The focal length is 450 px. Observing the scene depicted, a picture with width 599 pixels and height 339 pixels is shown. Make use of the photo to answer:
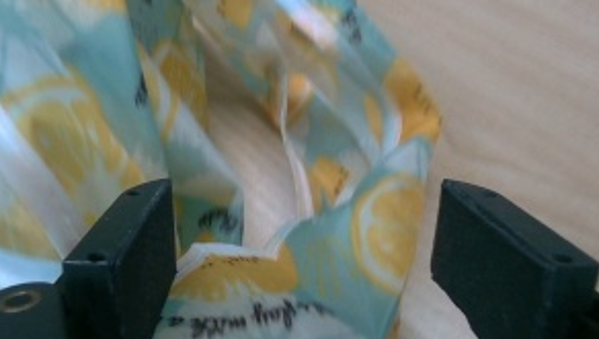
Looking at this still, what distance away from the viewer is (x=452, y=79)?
206 mm

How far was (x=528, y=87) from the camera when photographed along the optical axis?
0.654 ft

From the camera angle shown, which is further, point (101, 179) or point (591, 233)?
point (591, 233)

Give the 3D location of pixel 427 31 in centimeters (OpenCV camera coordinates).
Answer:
(6.2, -6.7, 22.3)

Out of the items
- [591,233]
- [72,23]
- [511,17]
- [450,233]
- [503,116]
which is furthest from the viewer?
[511,17]

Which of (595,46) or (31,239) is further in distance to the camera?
(595,46)

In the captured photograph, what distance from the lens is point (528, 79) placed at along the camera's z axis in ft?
0.66

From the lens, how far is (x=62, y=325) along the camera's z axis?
0.189ft

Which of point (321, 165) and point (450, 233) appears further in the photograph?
point (321, 165)

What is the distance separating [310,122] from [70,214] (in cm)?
10.2

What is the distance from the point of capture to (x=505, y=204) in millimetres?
90

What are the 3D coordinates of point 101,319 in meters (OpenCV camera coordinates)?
(-0.031, 0.023, 0.066)

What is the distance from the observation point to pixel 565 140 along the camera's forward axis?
184 millimetres

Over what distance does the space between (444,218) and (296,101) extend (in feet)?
0.32

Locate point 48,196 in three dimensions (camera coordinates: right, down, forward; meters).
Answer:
(-0.060, 0.006, 0.101)

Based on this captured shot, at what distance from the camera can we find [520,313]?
0.08 m

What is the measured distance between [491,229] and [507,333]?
0.060 feet

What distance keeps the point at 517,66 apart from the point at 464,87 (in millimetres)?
26

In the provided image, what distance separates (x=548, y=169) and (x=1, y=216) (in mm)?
185

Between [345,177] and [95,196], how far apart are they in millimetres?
99

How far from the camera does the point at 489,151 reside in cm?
18.6

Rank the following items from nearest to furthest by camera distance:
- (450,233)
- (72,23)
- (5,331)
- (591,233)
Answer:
(5,331)
(450,233)
(72,23)
(591,233)

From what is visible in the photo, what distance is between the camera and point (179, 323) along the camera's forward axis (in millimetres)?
86
